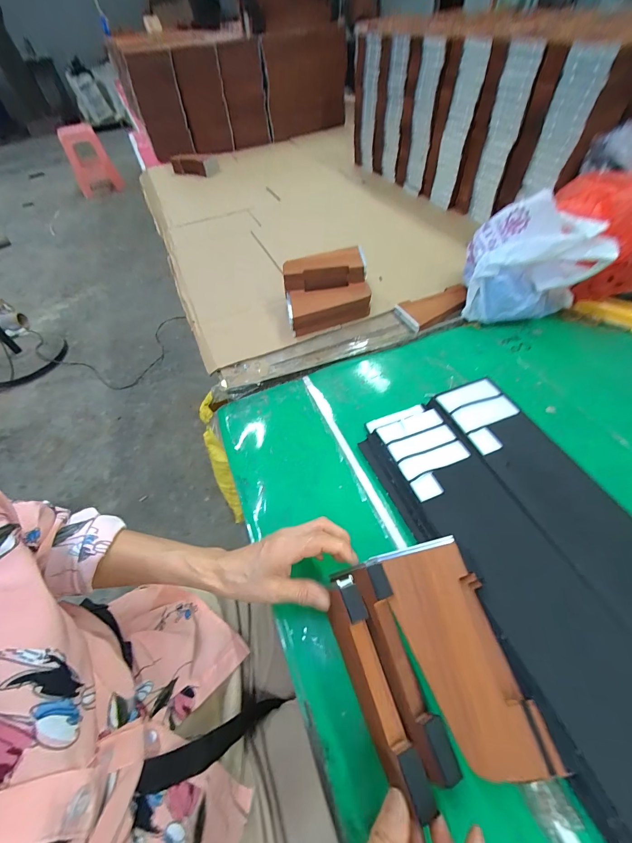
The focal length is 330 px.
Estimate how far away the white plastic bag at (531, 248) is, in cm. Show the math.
Edge pixels: (466, 254), (619, 254)
Real size: about 25.7 cm
Size in pixels = 619 - 466 = 153 px
Depth = focal length * real size / size in pixels = 330 * 25.7 / 153 = 55.4 cm
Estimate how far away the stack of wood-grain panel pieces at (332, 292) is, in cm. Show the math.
Edge pixels: (287, 307), (370, 288)
Real size: about 15.8 cm
Size in pixels = sqrt((370 - 287)^2 + (307 - 288)^2) = 85 px
Depth = focal length * real size / size in pixels = 330 * 15.8 / 85 = 61.3 cm
